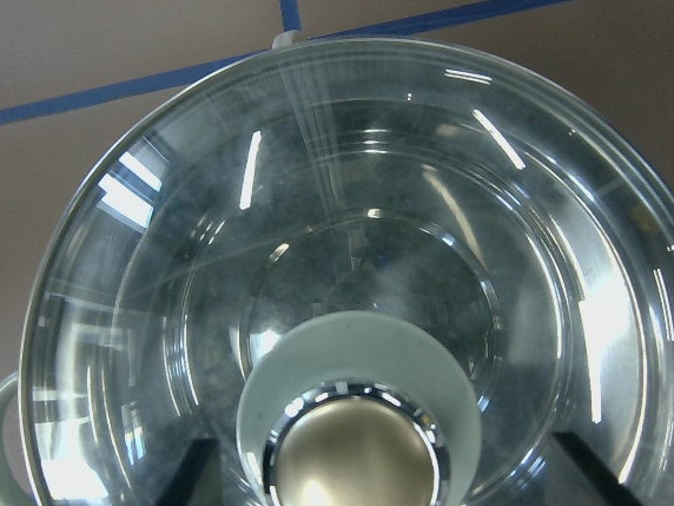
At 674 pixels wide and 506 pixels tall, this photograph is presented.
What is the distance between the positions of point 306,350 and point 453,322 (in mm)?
118

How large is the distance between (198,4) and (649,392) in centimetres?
30.1

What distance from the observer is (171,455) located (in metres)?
0.23

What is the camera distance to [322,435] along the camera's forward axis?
0.13 meters

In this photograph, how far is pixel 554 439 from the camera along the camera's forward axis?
0.431 ft

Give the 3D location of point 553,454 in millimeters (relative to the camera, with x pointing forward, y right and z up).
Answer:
(132, 52, -49)

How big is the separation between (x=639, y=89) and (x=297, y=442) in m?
0.28

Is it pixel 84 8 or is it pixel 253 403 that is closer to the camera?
pixel 253 403

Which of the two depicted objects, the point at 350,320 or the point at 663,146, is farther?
the point at 663,146

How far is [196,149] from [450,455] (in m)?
0.14

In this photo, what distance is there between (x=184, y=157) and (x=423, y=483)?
139mm

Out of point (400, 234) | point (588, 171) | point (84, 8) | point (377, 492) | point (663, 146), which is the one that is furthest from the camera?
point (84, 8)

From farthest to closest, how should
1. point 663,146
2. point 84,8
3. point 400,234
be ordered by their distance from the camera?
point 84,8 → point 663,146 → point 400,234

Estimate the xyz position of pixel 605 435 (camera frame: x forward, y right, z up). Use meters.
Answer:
(0.211, 0.104, -0.071)

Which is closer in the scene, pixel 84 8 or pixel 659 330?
pixel 659 330

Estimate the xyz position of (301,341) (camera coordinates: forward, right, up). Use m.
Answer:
(0.160, -0.010, -0.026)

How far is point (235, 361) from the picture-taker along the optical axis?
25.9 centimetres

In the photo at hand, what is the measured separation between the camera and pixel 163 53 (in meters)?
0.32

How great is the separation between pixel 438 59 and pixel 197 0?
199 millimetres

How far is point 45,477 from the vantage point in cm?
19.2

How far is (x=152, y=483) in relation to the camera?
22.0 cm

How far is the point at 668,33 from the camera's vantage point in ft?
0.97

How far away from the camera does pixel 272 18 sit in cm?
31.4
